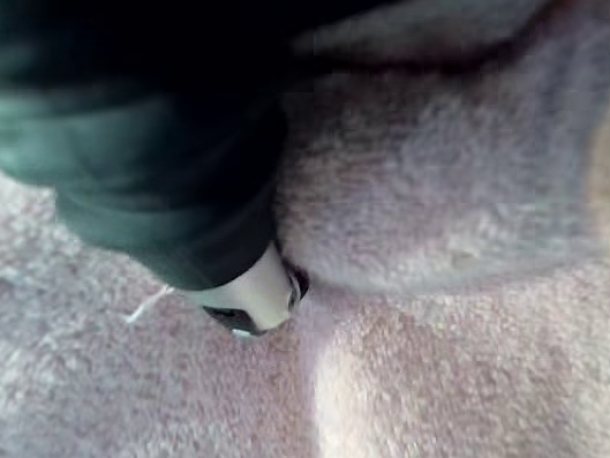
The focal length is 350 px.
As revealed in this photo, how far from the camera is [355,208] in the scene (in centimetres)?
8.5

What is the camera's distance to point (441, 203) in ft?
0.274

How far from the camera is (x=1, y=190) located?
0.089 metres

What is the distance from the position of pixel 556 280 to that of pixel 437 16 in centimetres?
7.1

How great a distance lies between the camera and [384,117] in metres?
0.083

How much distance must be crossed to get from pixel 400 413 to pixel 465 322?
0.098ft

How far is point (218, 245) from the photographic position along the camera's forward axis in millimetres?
68

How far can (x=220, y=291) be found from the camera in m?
0.077

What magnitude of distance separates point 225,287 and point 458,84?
0.069 m

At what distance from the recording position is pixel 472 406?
0.299ft

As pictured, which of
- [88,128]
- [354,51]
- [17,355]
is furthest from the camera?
[17,355]

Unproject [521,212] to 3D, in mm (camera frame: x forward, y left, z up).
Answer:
(81, -50, 4)

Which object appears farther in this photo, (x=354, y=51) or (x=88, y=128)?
(x=354, y=51)

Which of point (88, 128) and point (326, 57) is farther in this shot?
point (326, 57)

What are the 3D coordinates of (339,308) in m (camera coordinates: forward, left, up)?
(0.097, -0.010, -0.022)

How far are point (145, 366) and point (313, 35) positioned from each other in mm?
89

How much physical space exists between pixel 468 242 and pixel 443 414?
0.046 meters

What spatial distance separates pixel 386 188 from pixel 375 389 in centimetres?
5.4

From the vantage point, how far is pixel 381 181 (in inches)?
3.32

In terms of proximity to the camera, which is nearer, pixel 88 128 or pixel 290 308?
pixel 88 128

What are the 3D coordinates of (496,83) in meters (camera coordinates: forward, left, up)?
(0.079, -0.043, 0.032)

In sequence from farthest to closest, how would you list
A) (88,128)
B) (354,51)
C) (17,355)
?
(17,355)
(354,51)
(88,128)

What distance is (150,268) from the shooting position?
7.1 cm
